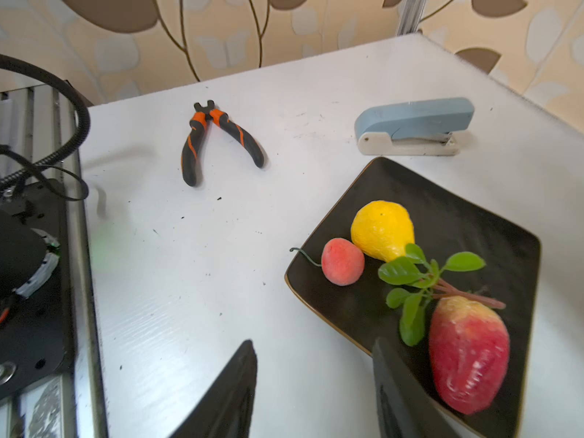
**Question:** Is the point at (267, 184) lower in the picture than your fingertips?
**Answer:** No.

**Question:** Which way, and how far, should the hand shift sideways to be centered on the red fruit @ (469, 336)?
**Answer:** Right: 11.2 centimetres.

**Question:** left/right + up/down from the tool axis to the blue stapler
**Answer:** Right: 12.9 centimetres, then up: 3.5 centimetres.

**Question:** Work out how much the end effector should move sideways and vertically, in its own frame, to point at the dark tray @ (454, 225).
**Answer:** Right: 15.9 centimetres, then down: 4.8 centimetres.

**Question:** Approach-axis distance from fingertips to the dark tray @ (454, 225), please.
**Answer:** 17.6 centimetres.

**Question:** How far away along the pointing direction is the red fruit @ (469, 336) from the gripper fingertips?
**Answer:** 5.7 centimetres.

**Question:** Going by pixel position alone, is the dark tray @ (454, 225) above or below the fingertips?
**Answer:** Above.

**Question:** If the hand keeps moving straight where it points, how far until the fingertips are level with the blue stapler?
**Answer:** 26.9 centimetres.

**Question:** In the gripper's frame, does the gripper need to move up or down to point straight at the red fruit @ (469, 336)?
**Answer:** Down.

